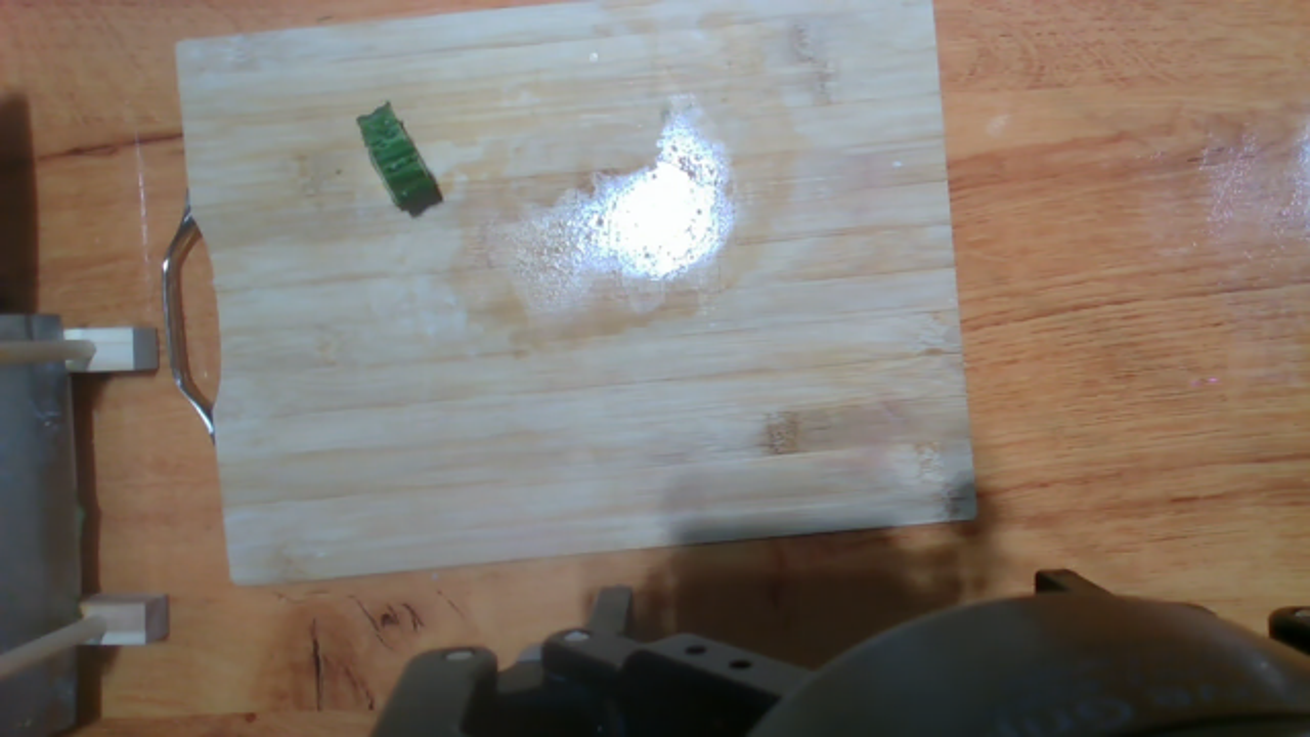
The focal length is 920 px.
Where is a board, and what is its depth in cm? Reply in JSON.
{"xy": [617, 359], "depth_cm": 41.0}
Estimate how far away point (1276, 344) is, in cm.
42.6
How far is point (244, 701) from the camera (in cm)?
43.1
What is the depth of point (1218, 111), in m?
0.423
